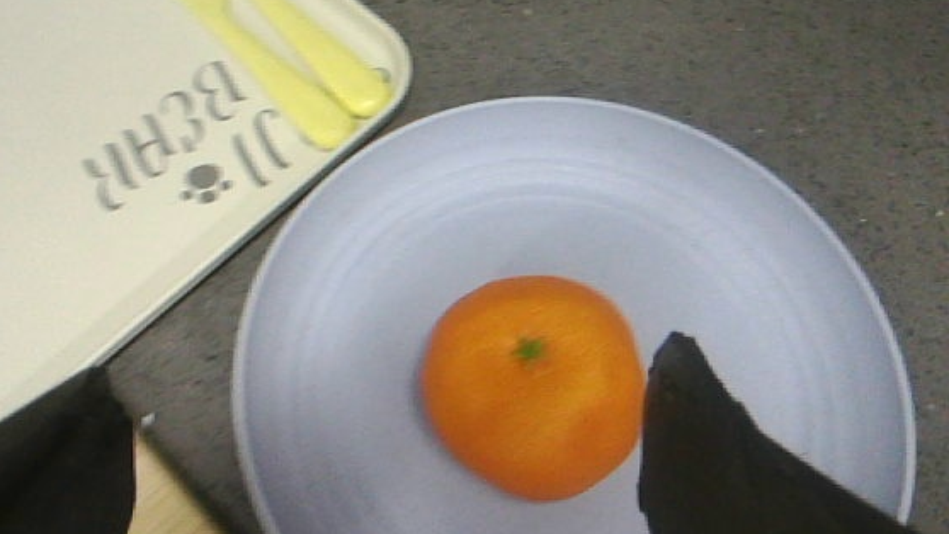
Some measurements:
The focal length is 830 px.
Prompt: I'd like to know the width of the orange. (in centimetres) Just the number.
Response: 6.7

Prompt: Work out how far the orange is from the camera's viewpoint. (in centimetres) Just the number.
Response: 25.0

